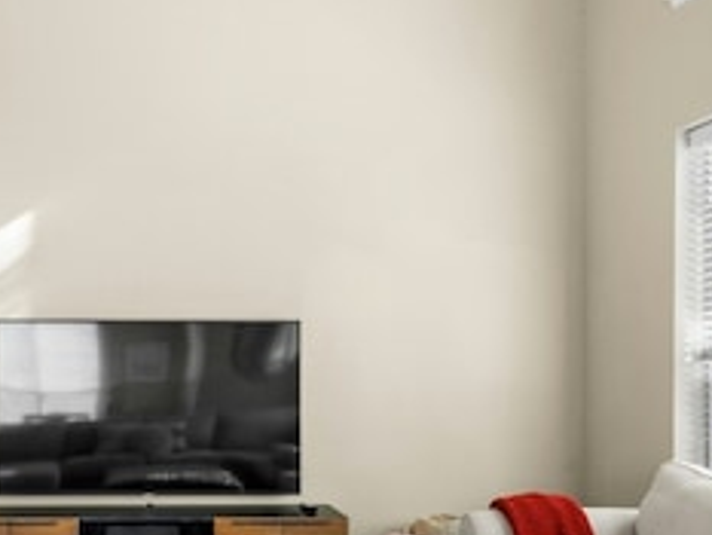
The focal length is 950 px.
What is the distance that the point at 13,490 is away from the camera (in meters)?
4.50

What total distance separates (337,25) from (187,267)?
1500 mm

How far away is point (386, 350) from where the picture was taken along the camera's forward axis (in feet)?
16.9

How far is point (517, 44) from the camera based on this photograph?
548cm

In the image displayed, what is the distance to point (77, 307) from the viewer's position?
4.78m

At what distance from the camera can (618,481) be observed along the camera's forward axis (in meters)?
4.94

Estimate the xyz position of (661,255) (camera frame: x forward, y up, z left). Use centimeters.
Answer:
(476, 3, -133)

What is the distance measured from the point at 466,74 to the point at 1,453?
10.3 ft

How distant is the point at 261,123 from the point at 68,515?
226 centimetres

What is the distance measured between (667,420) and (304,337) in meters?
1.72

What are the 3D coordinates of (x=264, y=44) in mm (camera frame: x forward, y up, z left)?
(5197, 1160, 514)

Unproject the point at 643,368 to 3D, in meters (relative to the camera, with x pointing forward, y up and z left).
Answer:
(4.83, -0.50, -1.29)

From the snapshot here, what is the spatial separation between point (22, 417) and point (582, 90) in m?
3.39

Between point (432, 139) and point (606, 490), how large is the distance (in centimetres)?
201

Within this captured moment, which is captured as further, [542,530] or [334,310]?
[334,310]

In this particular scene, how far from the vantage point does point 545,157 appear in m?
5.44

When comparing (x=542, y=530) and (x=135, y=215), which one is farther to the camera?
(x=135, y=215)

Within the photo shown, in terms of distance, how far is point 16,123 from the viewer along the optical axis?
4827 mm

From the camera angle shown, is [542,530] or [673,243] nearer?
[542,530]

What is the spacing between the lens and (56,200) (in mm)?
4828

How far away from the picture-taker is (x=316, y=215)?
16.9ft
